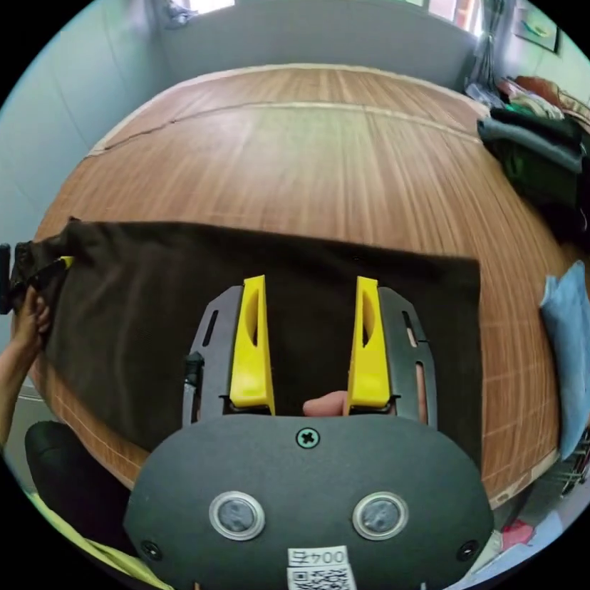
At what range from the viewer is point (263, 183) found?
0.295m

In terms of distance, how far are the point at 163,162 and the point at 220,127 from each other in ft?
0.537

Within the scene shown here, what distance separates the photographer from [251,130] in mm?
322

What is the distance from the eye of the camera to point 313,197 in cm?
27.2

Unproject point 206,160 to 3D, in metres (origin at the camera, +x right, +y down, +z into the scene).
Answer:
(-0.188, -0.271, 0.331)

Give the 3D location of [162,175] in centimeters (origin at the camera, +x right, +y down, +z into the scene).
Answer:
(-31.3, -26.8, 35.1)

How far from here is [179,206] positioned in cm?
32.0

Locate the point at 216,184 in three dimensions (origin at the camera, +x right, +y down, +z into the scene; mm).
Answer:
(-146, -198, 313)

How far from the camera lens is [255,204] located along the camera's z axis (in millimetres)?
290

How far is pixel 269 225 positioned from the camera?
27.9cm

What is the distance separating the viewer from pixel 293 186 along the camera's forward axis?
11.13 inches

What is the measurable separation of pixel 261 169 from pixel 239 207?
3.27 inches

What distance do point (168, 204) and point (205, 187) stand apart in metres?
0.089

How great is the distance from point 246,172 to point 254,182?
0.034 m

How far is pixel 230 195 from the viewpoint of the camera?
0.302 metres

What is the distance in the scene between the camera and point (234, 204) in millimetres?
297

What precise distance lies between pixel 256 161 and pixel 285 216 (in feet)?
0.458

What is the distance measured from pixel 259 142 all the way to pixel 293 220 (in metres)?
0.199
